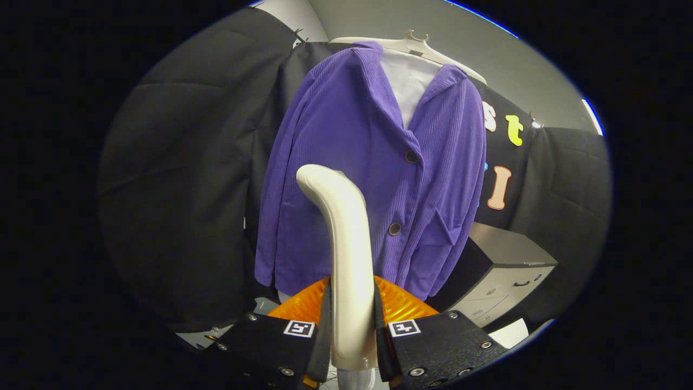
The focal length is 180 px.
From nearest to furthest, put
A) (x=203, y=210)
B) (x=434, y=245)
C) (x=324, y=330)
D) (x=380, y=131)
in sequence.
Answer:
(x=324, y=330), (x=380, y=131), (x=434, y=245), (x=203, y=210)

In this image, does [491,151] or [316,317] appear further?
[491,151]

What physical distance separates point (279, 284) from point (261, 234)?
4.40 inches

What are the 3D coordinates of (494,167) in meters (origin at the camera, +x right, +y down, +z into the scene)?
(0.853, -0.238, 0.797)

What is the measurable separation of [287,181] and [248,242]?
29.89 inches

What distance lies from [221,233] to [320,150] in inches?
28.02

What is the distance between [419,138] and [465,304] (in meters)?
0.47

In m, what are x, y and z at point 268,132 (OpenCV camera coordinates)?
(-0.381, -0.361, 0.688)

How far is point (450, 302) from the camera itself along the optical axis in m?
0.34

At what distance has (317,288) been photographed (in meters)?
0.11

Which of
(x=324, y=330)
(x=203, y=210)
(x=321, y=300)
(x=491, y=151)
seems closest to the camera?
(x=324, y=330)

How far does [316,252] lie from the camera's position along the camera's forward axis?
0.26 m

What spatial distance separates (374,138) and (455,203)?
179 millimetres

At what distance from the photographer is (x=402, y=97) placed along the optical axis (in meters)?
0.23

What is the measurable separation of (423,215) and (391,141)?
0.404ft

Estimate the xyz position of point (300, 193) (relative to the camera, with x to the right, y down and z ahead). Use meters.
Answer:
(-0.073, -0.013, 0.239)

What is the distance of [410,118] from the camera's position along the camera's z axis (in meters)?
0.24

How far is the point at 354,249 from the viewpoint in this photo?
0.12 meters

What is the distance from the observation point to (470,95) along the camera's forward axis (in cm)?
21.4

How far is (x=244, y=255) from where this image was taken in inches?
30.19

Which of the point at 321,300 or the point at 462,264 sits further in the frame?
the point at 462,264

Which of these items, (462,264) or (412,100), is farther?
(462,264)

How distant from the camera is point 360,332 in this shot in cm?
7.7
